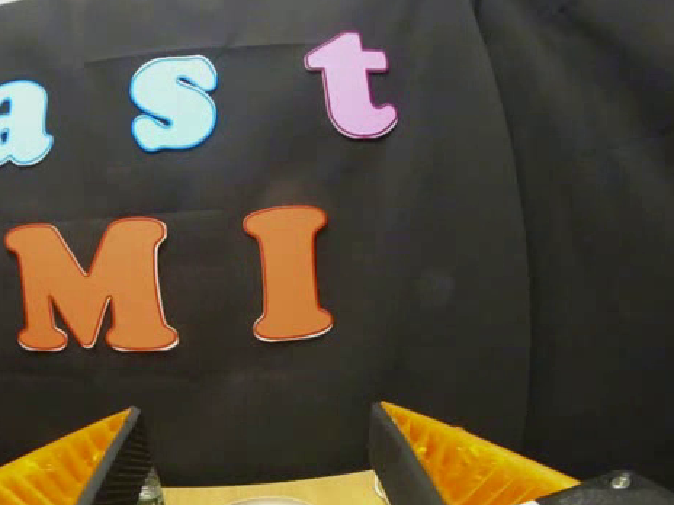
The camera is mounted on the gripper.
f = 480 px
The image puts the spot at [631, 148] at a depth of 775 millimeters.
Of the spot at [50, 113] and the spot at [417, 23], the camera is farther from the spot at [417, 23].
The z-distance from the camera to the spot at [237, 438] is 922 millimeters.
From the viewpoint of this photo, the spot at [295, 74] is 948 millimeters away.
